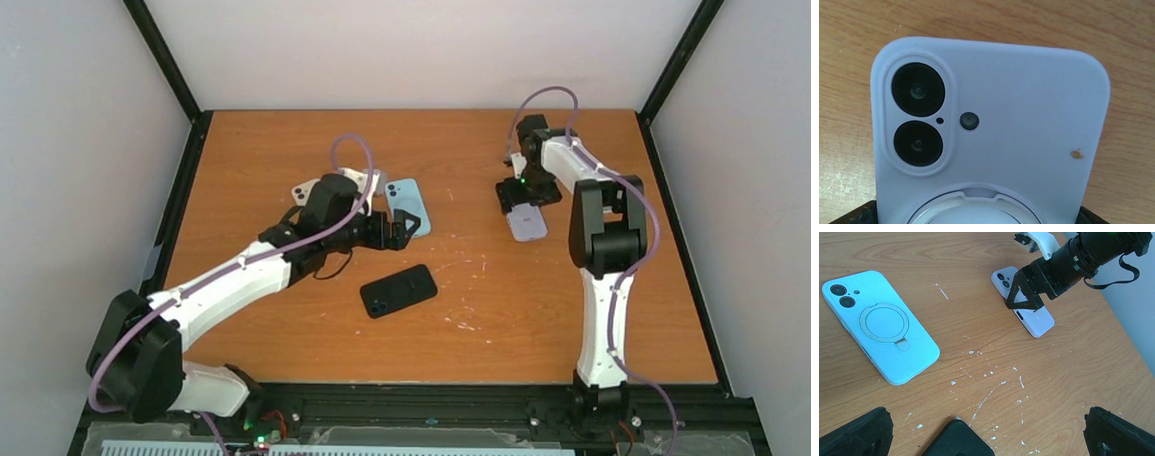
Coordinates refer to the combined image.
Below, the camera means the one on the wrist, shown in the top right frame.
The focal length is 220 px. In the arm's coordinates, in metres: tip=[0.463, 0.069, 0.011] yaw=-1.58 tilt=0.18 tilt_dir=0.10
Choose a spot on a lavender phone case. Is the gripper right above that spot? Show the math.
Lavender phone case: pixel (985, 148)
Spot straight below the gripper: (977, 212)
Gap right in the picture ≈ 0.004 m
Gap up in the picture ≈ 0.034 m
Picture right, in the arm's axes = (cos(yaw), sin(yaw)) = (cos(-1.58), sin(-1.58)) = (-0.009, -1.000)
Picture up, in the arm's axes = (-sin(yaw), cos(yaw)) = (1.000, -0.009)
Move = gap right * picture right + gap up * picture up = 0.004 * (-0.009, -1.000) + 0.034 * (1.000, -0.009) = (0.034, -0.004) m
New position = tip + move = (0.463, 0.069) + (0.034, -0.004) = (0.497, 0.065) m
Length of the move = sqrt(0.034^2 + (-0.004)^2) = 0.034 m
Lined up (within 0.02 m)? 0.034 >= 0.02, so no
